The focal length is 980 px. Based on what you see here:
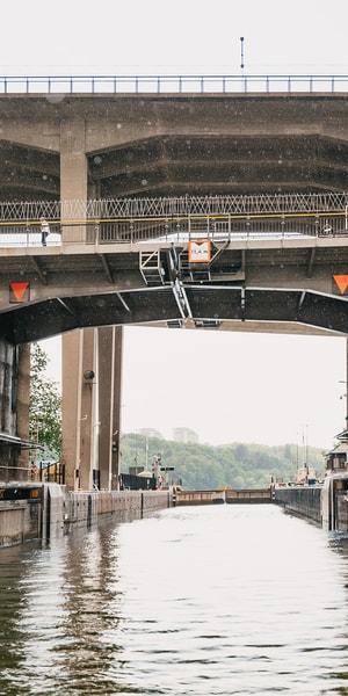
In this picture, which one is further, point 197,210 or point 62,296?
point 197,210

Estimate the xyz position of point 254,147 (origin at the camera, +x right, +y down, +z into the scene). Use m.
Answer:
(4.93, -12.24, 60.06)

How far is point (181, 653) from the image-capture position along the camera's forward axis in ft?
49.0

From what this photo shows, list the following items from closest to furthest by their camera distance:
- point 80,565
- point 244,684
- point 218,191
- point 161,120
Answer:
1. point 244,684
2. point 80,565
3. point 161,120
4. point 218,191

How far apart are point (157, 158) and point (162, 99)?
6.20 metres

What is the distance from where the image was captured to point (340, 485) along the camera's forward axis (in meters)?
50.4

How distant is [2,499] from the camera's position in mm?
41000

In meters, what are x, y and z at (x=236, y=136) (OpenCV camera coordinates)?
(3.58, -12.22, 56.69)

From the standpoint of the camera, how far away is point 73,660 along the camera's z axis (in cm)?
1441

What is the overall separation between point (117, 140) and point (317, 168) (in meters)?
14.3

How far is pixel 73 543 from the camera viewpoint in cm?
4397

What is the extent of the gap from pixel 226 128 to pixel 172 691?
4761 cm

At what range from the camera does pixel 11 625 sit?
18109 millimetres

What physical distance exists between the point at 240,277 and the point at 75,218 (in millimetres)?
16437

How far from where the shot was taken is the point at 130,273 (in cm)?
4412

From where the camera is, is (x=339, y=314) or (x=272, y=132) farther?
(x=272, y=132)

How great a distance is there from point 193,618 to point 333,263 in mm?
26905

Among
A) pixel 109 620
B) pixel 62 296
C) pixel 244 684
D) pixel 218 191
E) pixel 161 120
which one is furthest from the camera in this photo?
pixel 218 191

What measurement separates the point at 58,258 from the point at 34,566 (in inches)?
642

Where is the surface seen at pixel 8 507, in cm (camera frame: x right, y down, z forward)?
(-665, 641, 3947)

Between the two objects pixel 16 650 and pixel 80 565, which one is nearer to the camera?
pixel 16 650

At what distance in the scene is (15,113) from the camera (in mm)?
56594

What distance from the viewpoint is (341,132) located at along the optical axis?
57.2 meters
